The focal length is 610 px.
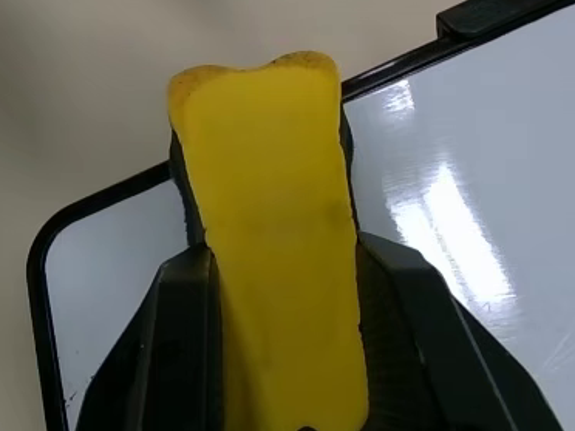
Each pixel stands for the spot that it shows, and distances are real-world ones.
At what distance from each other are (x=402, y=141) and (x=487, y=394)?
2.49 inches

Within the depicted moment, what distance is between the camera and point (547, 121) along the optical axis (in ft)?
0.380

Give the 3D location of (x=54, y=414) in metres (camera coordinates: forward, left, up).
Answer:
(0.112, 0.044, -0.038)

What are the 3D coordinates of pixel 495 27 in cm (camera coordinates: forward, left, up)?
(12.4, -4.1, 3.7)

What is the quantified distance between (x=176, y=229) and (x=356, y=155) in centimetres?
3.9

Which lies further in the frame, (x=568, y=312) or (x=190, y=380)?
(x=568, y=312)

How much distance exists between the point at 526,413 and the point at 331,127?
2.12 inches

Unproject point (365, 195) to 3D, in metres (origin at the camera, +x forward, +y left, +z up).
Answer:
(0.119, -0.015, 0.004)

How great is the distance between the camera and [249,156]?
0.101 metres

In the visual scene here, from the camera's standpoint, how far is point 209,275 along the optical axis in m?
0.088

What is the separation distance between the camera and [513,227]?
0.111 m

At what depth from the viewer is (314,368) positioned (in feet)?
0.302

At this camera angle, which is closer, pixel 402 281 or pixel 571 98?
pixel 402 281

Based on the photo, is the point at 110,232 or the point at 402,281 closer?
the point at 402,281

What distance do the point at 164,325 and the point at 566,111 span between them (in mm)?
84

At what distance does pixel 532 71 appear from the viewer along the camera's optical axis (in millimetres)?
119

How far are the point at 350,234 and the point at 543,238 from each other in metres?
0.035

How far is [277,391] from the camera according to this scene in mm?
91

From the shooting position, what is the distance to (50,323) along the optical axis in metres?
0.118

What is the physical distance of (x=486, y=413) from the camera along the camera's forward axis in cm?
6.5
